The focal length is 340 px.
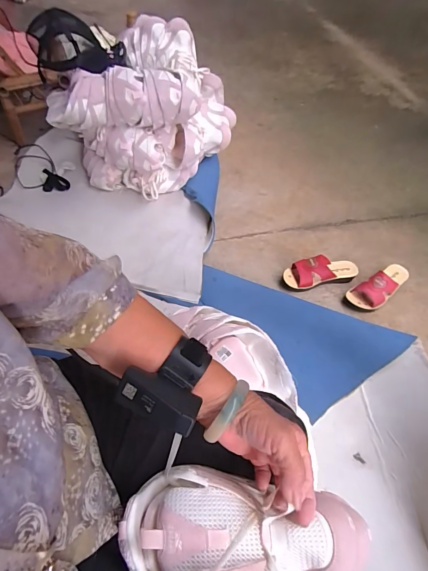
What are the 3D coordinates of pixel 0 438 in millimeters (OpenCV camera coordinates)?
(-136, 97, 191)

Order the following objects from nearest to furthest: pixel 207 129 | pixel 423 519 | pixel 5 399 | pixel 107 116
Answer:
1. pixel 5 399
2. pixel 423 519
3. pixel 107 116
4. pixel 207 129

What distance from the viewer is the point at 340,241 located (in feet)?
3.86

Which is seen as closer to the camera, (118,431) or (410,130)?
(118,431)

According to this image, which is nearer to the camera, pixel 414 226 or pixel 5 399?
pixel 5 399

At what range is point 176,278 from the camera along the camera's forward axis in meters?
1.01

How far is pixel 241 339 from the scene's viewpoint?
0.64 meters

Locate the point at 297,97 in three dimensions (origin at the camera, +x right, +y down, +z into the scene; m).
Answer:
(0.390, -0.916, 1.824)

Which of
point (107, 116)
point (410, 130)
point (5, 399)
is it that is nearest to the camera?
point (5, 399)

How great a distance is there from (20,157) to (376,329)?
4.340 feet

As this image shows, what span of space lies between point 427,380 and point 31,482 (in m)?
0.87

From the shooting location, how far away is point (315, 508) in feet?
1.04

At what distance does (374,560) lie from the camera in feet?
2.10

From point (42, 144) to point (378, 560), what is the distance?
156.9 cm

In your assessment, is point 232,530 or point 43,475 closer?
point 43,475

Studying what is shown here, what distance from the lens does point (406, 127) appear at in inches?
65.30

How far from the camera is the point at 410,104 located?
186.6 cm

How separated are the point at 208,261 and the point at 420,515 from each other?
0.81 metres

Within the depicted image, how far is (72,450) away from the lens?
0.966ft

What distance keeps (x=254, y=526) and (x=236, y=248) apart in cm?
89.6

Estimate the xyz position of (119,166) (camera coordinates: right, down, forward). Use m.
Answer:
(-0.323, -0.383, 1.116)

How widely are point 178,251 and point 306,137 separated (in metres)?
0.88

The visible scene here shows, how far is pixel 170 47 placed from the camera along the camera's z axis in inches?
42.51
